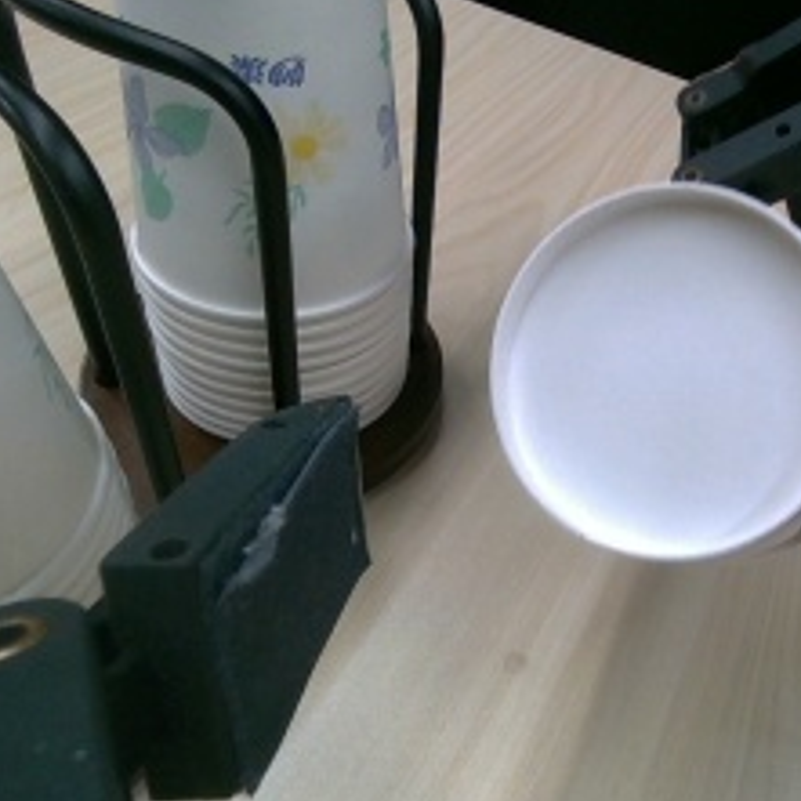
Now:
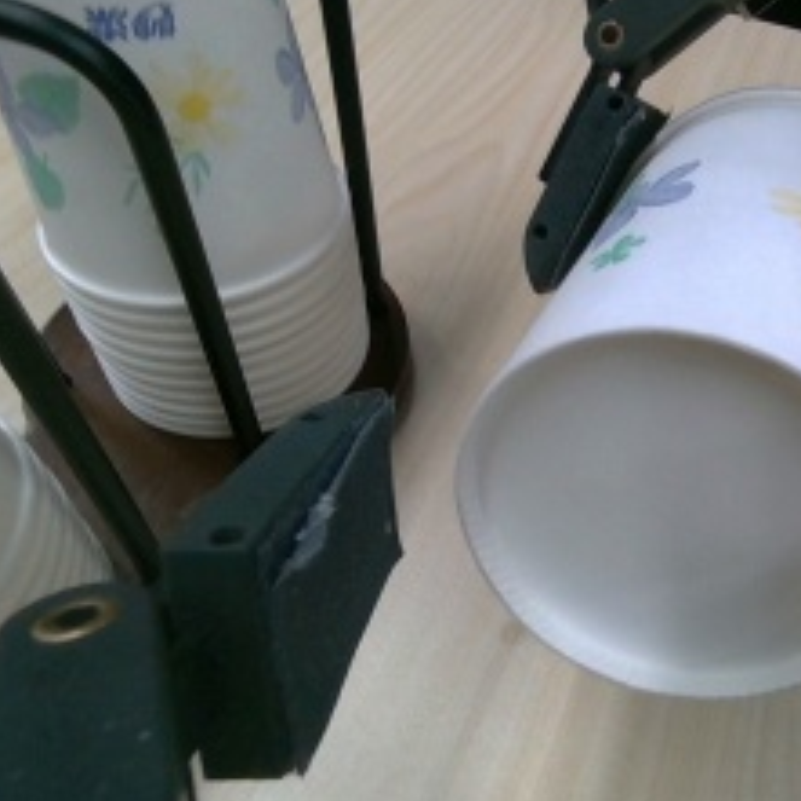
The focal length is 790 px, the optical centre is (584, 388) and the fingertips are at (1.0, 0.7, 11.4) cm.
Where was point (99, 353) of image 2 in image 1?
[168, 354]
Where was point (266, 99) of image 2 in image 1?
[364, 147]
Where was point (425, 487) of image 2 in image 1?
[445, 516]
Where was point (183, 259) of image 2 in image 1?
[272, 278]
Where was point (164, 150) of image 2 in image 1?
[281, 183]
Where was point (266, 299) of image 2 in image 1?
[333, 322]
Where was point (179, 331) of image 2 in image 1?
[253, 343]
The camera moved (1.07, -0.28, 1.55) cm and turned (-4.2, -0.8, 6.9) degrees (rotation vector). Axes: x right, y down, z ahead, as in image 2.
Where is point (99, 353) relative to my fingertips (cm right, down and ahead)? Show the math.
Same point in image 1: (168, 354)
Lens distortion: small
With the camera's turn undone = (168, 354) rotated by (4.2, 0.8, -6.9) degrees = (176, 346)
Shift in x = 176 − 99 = 77 px
Pixels from centre = 176 − 584 = -408 px
Depth = (focal length × move right − pixels from centre × move ahead) / shift = (790 × 1.07 − (-408) × 1.55) / 77 = (845.3 − (-632.4)) / 77 = 1477.7 / 77 = 19.2 cm
Right of the camera = (x − centre x) × depth / focal length = (99 − 584) × 19.2 / 790 = -11.8 cm
Down from the camera = (y − centre y) × depth / focal length = (353 − 388) × 19.2 / 790 = -0.9 cm
From the fingertips = (right, down, depth) − fingertips = (-11.8, -0.9, 19.2) − (1.0, 0.7, 11.4) = (-12.8, -1.6, 7.8) cm
Is that point where the fingertips would close? no
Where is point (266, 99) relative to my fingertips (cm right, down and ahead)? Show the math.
Same point in image 1: (364, 147)
Lens distortion: small
With the camera's turn undone = (364, 147) rotated by (4.2, 0.8, -6.9) degrees = (339, 112)
Shift in x = 339 − 266 = 73 px
Pixels from centre = 339 − 584 = -245 px
Depth = (focal length × move right − pixels from centre × move ahead) / shift = (790 × 1.07 − (-245) × 1.55) / 73 = (845.3 − (-379.75)) / 73 = 1225.05 / 73 = 16.8 cm
Right of the camera = (x − centre x) × depth / focal length = (266 − 584) × 16.8 / 790 = -6.8 cm
Down from the camera = (y − centre y) × depth / focal length = (99 − 388) × 16.8 / 790 = -6.1 cm
From the fingertips = (right, down, depth) − fingertips = (-6.8, -6.1, 16.8) − (1.0, 0.7, 11.4) = (-7.8, -6.8, 5.4) cm
Is that point where the fingertips would close? no
